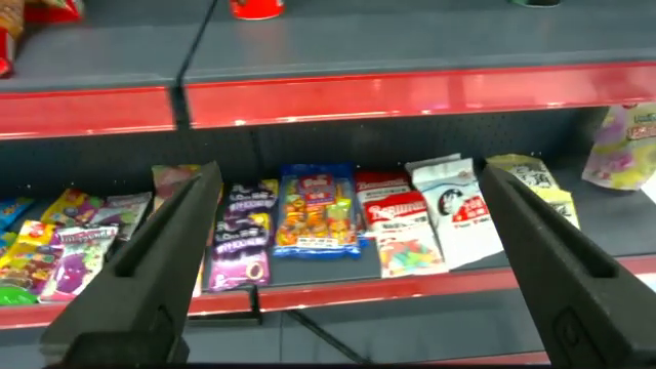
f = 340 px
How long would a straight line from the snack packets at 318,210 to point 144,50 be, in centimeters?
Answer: 41.3 cm
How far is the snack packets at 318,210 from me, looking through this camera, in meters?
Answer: 0.676 m
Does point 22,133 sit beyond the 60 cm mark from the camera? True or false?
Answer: False
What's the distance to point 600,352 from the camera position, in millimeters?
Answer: 71 mm
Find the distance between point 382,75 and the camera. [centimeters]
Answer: 31.0 cm
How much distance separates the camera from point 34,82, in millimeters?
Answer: 307 mm
